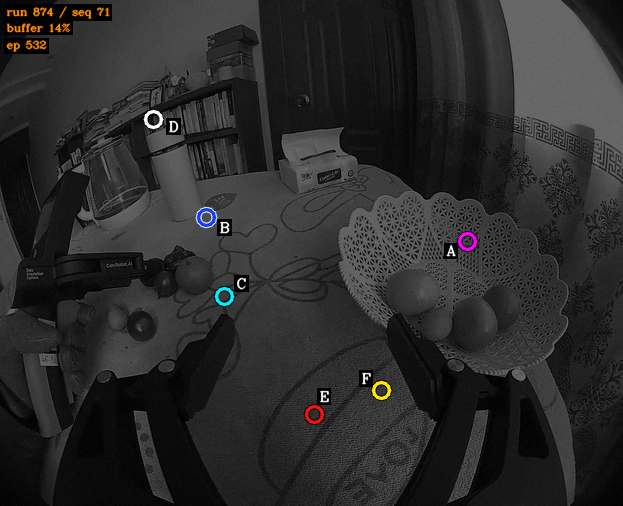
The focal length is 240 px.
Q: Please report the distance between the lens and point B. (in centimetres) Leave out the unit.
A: 36.1
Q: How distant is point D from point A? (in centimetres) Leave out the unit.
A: 165.4
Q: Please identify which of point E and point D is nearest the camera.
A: point E
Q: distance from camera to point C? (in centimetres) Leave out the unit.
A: 21.9
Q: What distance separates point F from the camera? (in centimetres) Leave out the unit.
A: 13.5
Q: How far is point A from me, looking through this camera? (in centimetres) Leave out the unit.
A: 22.8
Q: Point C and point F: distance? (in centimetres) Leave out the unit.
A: 16.2
